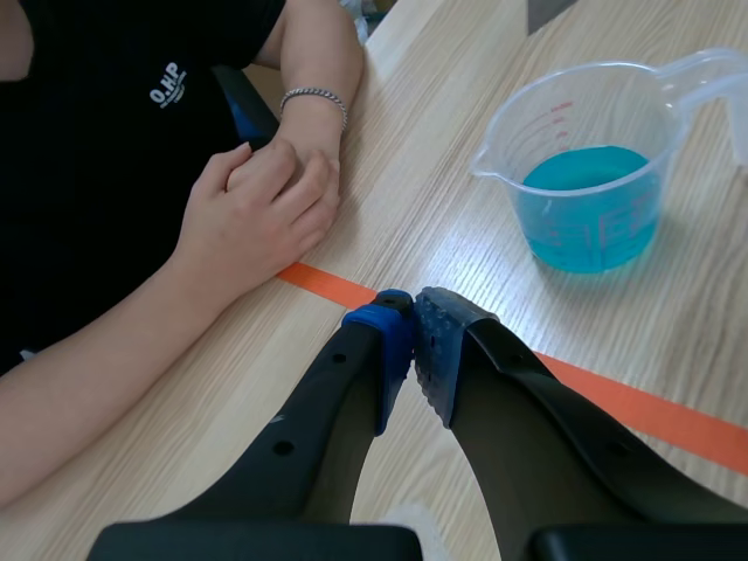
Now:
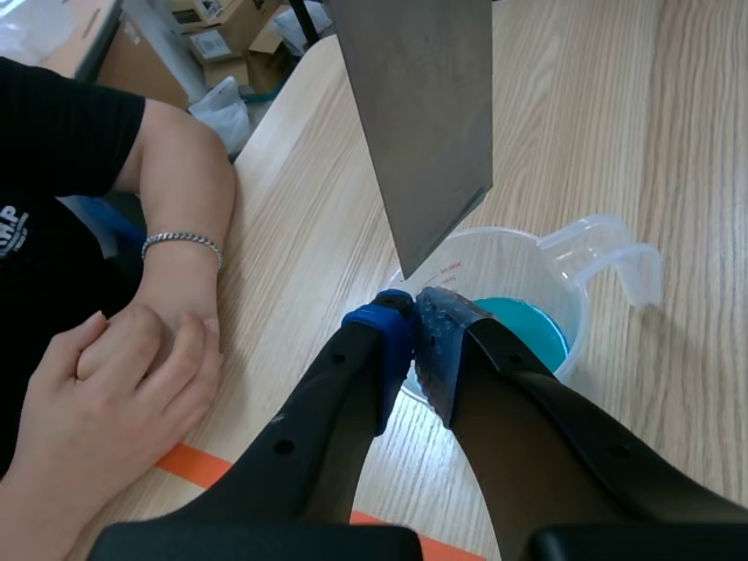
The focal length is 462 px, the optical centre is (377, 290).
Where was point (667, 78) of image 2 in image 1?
out of view
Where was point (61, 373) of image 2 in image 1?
[216, 184]
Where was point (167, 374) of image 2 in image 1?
[298, 193]
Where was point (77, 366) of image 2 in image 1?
[227, 182]
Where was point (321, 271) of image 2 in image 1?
[435, 135]
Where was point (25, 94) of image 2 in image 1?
out of view
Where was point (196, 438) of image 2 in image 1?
[311, 258]
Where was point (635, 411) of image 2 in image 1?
[718, 255]
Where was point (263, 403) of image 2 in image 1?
[371, 236]
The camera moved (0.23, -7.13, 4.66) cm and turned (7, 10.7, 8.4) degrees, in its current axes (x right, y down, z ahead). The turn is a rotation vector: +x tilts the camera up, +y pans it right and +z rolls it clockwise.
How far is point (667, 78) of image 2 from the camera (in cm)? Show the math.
In image 1: out of view, so can't triangulate
Depth ≈ 34.9 cm
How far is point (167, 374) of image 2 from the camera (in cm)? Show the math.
In image 1: (298, 193)
Lens distortion: small
Corrected for the turn = (298, 193) rotated by (-7, -10.7, -8.4) degrees = (198, 267)
Parallax in y = 267 - 374 = -107 px
Pixels from centre = 267 - 290 = -23 px
Depth = (focal length * move down - pixels from centre * move ahead) / parallax = (462 * (-7.13) - (-23) * 4.66) / (-107) = (-3294.06 - (-107.18)) / (-107) = -3186.88 / (-107) = 29.8 cm
